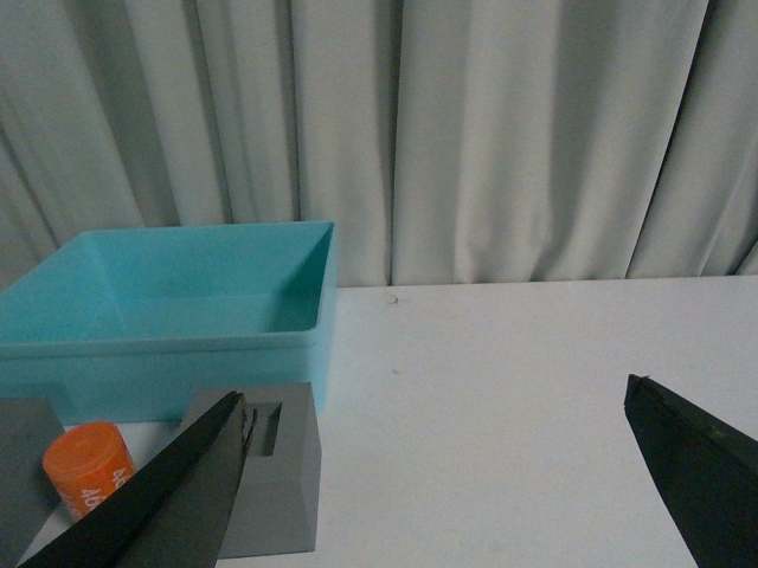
Query: Does a leftward nudge carry the square-recess gray cube at pixel (30,425) away from the centre or toward the centre of the image?
Result: Away from the centre
Query: If the square-recess gray cube at pixel (30,425) gets towed away from the middle of the image, which side goes first, right or left?
Result: Left
